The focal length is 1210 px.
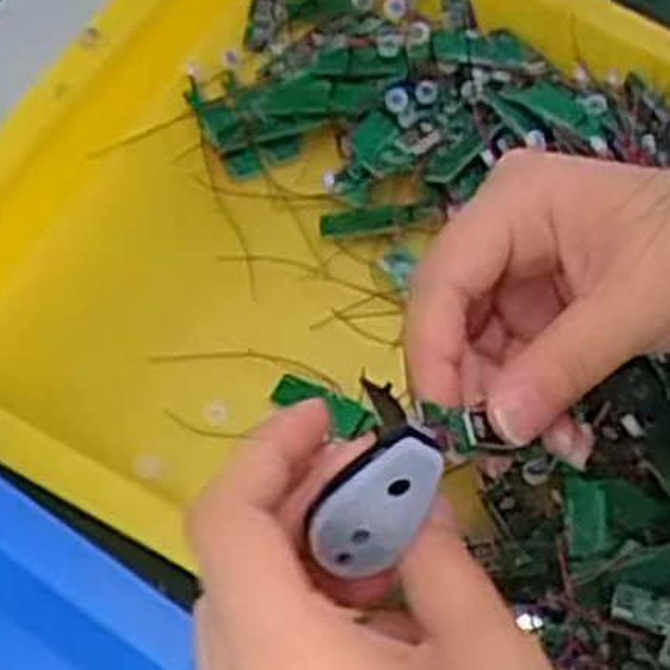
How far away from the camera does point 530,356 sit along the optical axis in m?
0.29

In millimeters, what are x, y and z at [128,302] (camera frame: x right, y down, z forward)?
(-71, -11, 425)

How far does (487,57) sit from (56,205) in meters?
0.16

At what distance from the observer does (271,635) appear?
0.23 meters

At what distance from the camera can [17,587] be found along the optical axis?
360 mm

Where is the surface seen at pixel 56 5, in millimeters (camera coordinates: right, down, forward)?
(-112, -132, 507)

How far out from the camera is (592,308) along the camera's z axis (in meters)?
0.30

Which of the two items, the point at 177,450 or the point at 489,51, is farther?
the point at 489,51

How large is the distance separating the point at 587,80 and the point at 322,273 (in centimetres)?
12.6

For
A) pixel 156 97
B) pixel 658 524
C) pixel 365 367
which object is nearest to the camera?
pixel 658 524

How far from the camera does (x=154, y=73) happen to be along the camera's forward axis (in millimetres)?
461

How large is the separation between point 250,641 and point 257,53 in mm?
292

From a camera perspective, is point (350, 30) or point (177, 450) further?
point (350, 30)

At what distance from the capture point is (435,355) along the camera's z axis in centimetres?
29.0

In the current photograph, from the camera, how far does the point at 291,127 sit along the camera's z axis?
452mm

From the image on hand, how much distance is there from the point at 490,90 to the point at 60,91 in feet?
0.50

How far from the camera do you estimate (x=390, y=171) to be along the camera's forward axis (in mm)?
438

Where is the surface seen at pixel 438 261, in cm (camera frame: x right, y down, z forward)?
(2.5, -1.8, 29.9)

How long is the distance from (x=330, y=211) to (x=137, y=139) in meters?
0.07

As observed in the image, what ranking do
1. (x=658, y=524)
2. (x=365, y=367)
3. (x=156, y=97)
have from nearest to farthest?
(x=658, y=524)
(x=365, y=367)
(x=156, y=97)

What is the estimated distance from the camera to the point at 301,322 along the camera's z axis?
42.5 centimetres

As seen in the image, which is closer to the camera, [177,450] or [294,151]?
[177,450]

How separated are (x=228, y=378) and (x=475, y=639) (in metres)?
0.19
